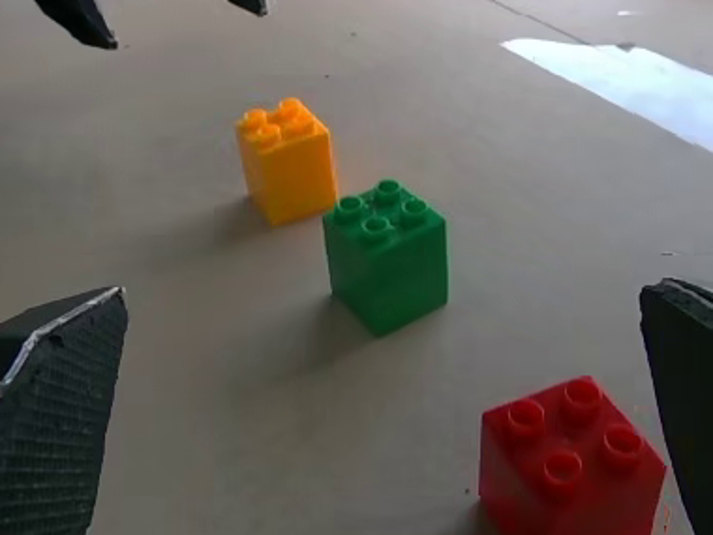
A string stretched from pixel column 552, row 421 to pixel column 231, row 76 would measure 313 millimeters.
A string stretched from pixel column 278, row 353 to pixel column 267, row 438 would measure 35 millimeters.
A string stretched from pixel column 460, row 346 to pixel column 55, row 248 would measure 175 millimeters.
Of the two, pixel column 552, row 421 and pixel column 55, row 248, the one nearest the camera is pixel column 552, row 421.
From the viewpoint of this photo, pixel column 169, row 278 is 288 millimeters away.
